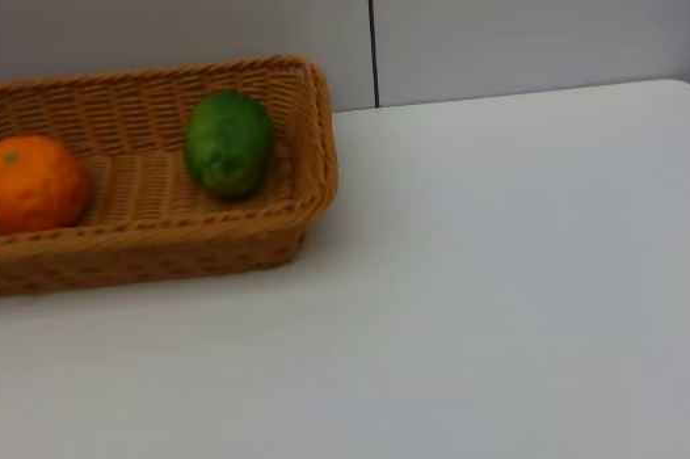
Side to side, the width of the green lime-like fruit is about 5.2 centimetres.
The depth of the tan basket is 44.8 centimetres.
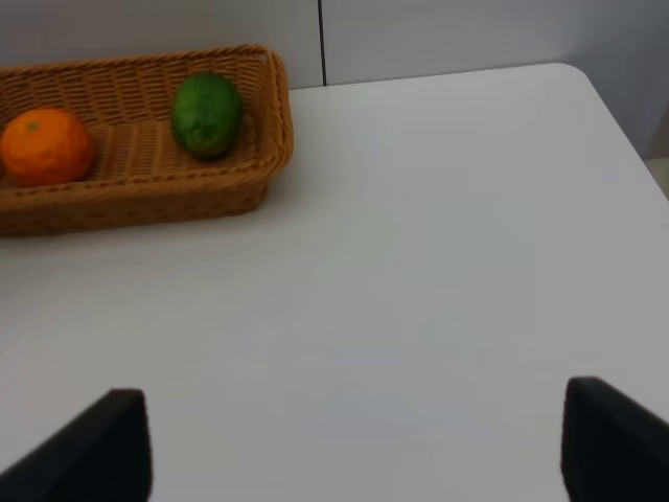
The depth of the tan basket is 44.8 centimetres.
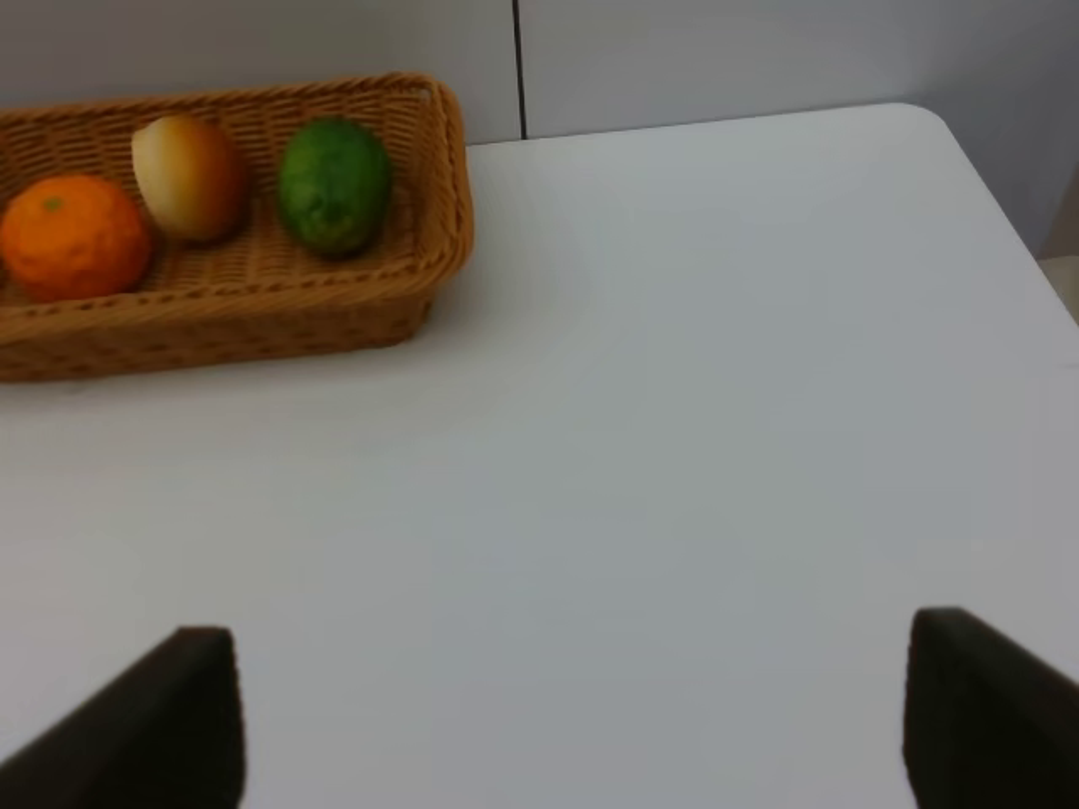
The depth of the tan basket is 44.4 centimetres.
